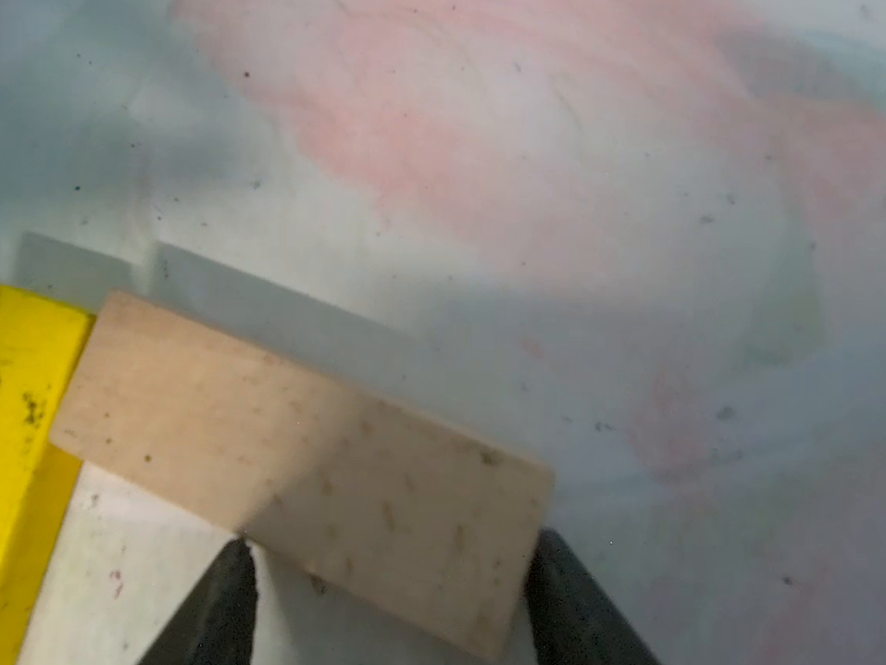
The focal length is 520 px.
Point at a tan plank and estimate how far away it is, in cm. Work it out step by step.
Pixel: (388, 502)
Edge pixels: (73, 374), (527, 566)
Apparent size = sqrt((527 - 73)^2 + (566 - 374)^2) = 493 px
Real size ≈ 8.8 cm
Depth = focal length * real size / apparent size = 520 * 8.8 / 493 = 9.3 cm
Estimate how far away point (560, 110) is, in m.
0.115
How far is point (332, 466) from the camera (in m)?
0.091
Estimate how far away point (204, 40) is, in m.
0.130
